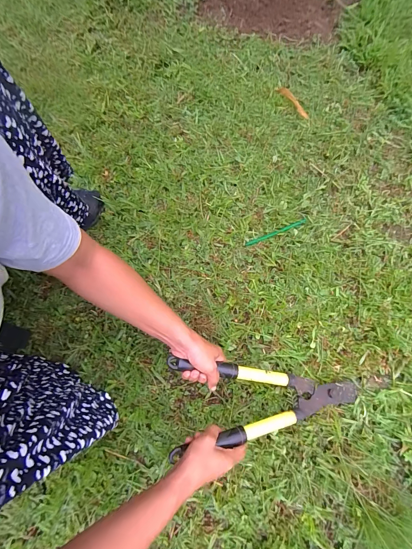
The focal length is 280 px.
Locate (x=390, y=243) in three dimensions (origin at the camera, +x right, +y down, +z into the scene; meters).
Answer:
(0.472, -0.080, 0.726)

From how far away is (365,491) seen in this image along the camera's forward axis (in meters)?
0.531

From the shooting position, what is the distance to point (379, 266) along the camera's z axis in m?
0.700

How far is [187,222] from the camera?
0.746 m

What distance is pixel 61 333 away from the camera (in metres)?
0.629

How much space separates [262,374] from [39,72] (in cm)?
120.4

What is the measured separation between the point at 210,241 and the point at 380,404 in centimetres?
51.9

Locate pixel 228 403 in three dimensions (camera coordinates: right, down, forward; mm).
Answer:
(46, 268, 583)

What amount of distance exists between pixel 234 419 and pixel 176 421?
118mm

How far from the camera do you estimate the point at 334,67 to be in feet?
3.014

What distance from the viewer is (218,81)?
0.915m

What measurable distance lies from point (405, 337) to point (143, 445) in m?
0.611

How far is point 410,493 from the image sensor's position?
54.2cm

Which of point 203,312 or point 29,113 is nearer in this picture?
point 29,113

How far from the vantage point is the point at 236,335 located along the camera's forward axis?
0.638m

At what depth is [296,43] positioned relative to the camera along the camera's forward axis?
3.285 feet

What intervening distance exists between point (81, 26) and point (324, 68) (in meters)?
0.887

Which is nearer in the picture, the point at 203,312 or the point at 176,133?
the point at 203,312

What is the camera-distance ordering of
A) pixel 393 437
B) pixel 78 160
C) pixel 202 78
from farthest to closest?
pixel 202 78, pixel 78 160, pixel 393 437

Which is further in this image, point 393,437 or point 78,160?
point 78,160

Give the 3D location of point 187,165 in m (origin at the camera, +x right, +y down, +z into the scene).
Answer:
(-0.053, -0.312, 0.810)

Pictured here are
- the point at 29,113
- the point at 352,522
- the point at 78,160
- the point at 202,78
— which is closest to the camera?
the point at 29,113

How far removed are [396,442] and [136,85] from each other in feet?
3.895
